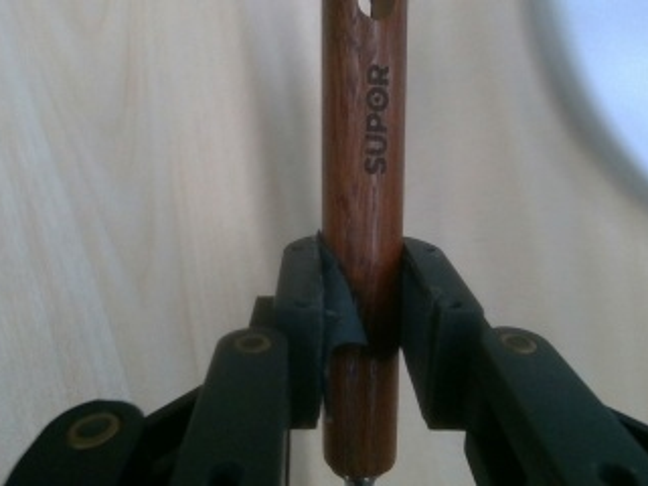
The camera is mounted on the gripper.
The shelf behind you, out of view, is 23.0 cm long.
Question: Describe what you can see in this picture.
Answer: A black two-fingered gripper is holding a brown wooden handle marked SUPOR above a pale wood-grain surface, with part of a rounded, pale object at the upper right.

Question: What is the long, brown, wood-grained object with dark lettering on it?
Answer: It is a wooden utensil handle.

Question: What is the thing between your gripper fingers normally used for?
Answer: It is normally used for holding a kitchen utensil while cooking or serving.

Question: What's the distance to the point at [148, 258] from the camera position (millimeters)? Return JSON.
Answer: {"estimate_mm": 130}

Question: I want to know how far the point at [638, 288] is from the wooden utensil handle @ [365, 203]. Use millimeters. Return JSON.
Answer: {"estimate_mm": 124}

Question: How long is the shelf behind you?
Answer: 23.0 cm

